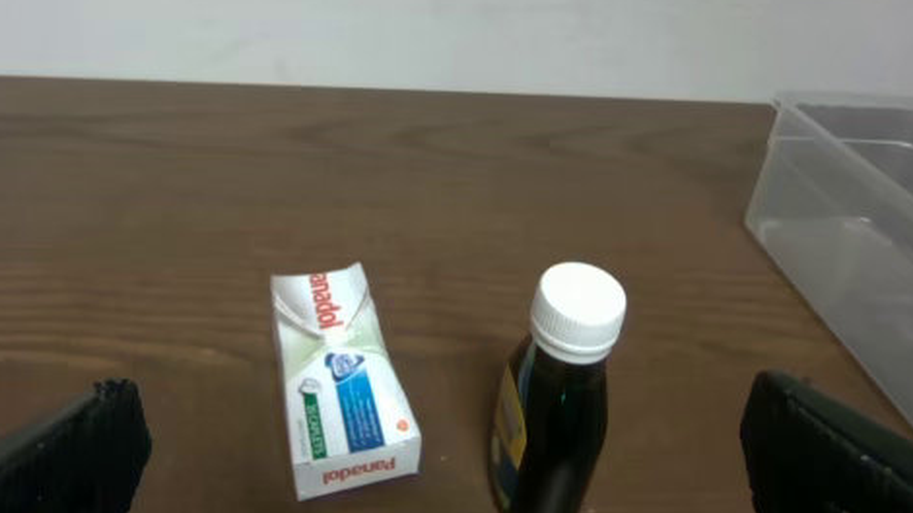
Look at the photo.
Nearest to the fingers out of the bottle @ 548,432 and the container @ 898,214?
bottle
In the end effector's frame, what displacement reaches the white Panadol box @ 354,436? (Unit: m) Use signs: + is left and down and forward.
(0.029, 0.126, 0.108)
